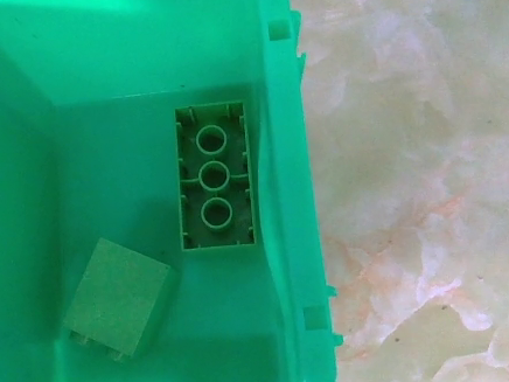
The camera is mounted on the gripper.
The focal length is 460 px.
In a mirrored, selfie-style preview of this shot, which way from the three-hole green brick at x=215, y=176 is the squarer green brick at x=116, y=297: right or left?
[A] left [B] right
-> [B] right
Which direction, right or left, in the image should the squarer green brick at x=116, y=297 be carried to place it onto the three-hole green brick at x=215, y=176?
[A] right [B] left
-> [A] right
